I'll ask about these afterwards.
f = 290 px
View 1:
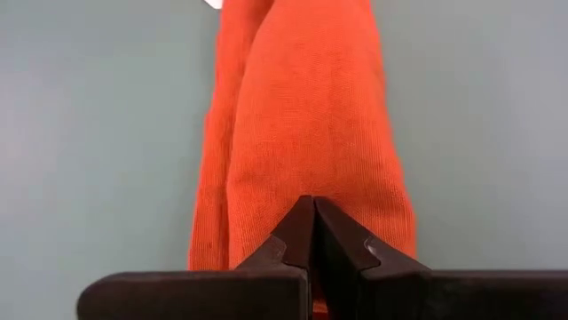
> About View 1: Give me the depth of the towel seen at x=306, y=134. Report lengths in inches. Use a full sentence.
The scene depth at the towel seen at x=306, y=134 is 4.4 inches.
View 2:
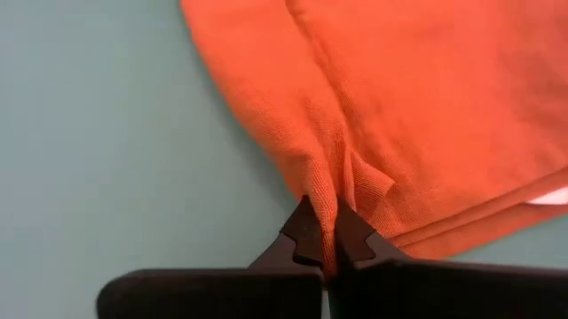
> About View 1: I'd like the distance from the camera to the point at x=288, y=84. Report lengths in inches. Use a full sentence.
From the lens, the point at x=288, y=84 is about 4.6 inches away.
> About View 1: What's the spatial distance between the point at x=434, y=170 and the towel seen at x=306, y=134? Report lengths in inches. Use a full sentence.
In the real scene, the point at x=434, y=170 and the towel seen at x=306, y=134 are separated by 2.2 inches, point to point.
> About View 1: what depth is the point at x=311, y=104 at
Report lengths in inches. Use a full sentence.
From where the picture was taken, the point at x=311, y=104 is about 4.5 inches away.
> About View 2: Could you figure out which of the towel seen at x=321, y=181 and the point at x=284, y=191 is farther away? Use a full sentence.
Comparing the point at x=284, y=191 and the towel seen at x=321, y=181, the more distant object is the point at x=284, y=191.
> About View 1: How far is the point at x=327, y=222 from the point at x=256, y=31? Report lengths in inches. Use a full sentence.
Going straight from the point at x=327, y=222 to the point at x=256, y=31 covers 3.9 inches.
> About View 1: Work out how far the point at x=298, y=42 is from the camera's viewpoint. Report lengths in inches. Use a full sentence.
The depth of the point at x=298, y=42 is 4.8 inches.
